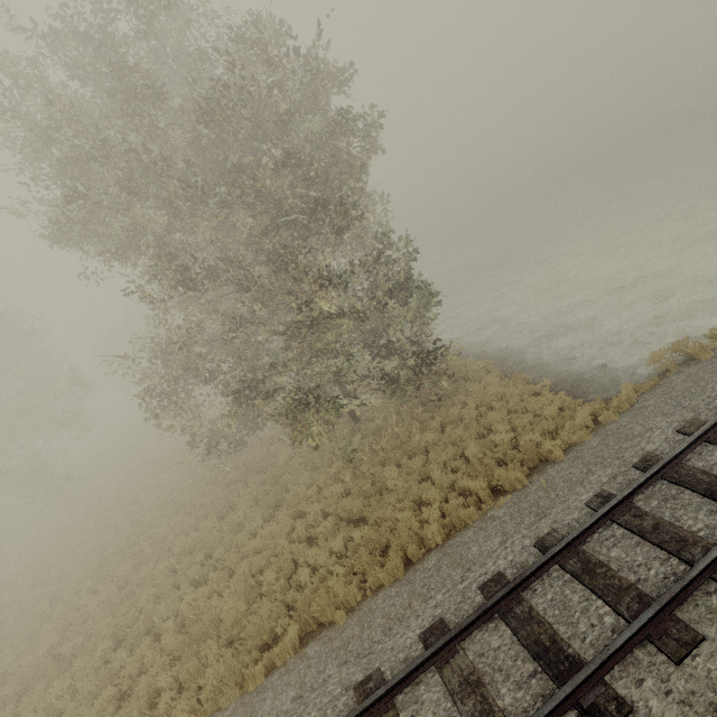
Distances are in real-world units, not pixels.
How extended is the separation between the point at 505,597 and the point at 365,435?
9515 millimetres

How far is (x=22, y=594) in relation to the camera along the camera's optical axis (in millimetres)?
16375

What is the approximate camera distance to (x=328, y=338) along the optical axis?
949 centimetres

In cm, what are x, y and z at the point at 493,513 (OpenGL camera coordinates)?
(320, -368, -850)

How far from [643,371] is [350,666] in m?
11.7

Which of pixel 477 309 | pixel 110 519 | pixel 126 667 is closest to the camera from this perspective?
pixel 126 667

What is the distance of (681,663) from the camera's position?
4766 mm

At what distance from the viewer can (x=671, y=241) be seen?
20.8 metres

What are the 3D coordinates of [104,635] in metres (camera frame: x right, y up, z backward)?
(-7.94, -8.67, -11.21)

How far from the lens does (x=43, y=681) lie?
34.1 feet

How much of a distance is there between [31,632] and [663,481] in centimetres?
2089

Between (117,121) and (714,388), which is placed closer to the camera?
(714,388)

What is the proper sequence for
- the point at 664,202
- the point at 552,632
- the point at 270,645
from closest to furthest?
1. the point at 552,632
2. the point at 270,645
3. the point at 664,202

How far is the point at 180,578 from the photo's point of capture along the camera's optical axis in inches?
468

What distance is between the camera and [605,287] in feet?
61.8

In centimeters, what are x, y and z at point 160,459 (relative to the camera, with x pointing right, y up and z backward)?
(-1350, -692, -2447)

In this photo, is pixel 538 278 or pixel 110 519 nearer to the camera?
pixel 110 519

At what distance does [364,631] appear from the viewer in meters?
7.28

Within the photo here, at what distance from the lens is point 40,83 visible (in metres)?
10.1

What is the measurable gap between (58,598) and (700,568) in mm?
20245

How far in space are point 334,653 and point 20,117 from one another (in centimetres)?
1486

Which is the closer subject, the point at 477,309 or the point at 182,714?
the point at 182,714
